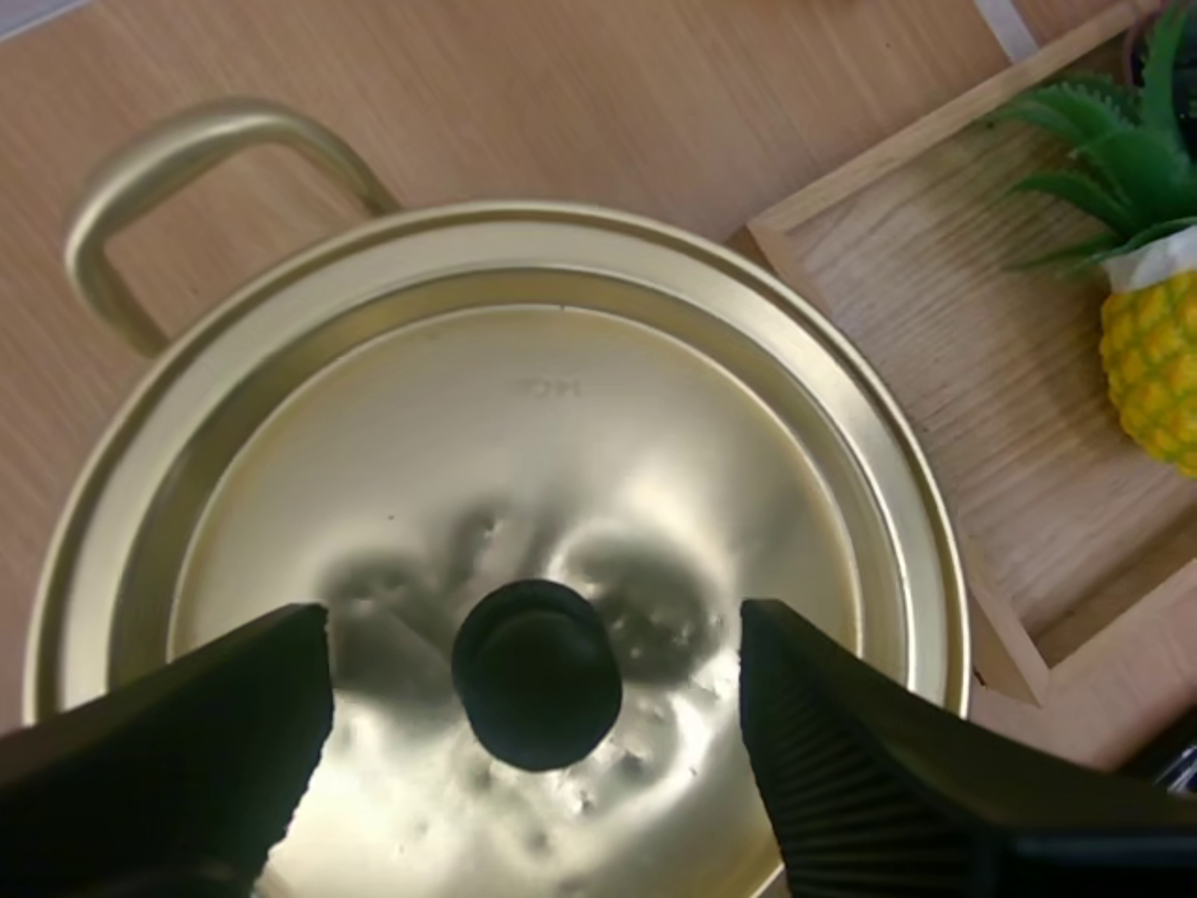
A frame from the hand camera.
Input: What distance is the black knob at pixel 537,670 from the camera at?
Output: 4.3 in
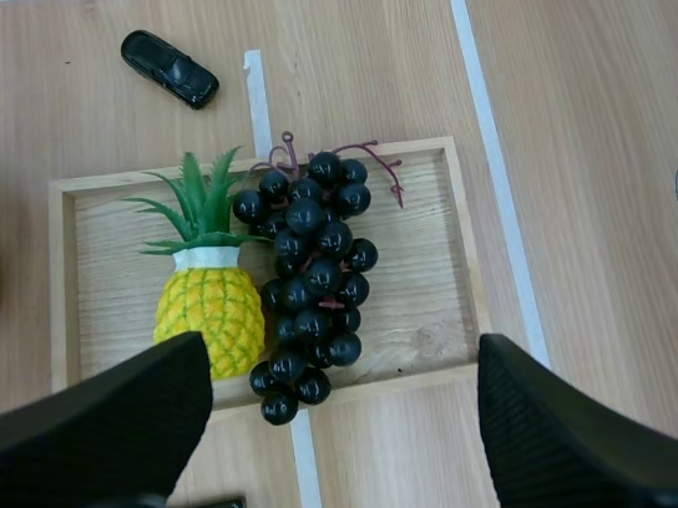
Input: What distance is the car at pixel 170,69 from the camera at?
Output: 12.9 in
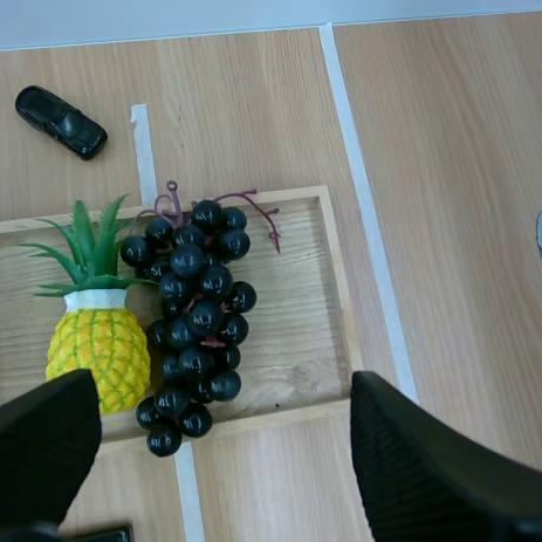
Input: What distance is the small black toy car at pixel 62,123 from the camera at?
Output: 12.9 in
